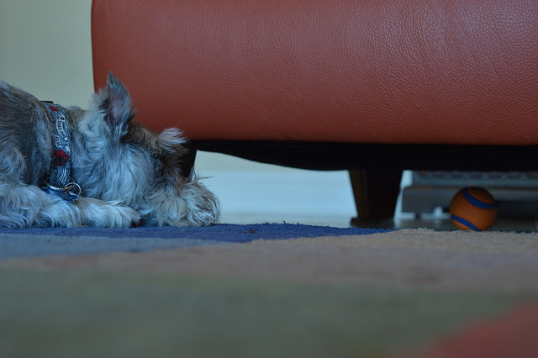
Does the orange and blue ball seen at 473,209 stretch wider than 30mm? yes
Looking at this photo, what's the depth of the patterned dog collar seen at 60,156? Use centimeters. 103cm
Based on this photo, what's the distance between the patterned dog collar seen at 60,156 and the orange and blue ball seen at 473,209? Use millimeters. 524mm
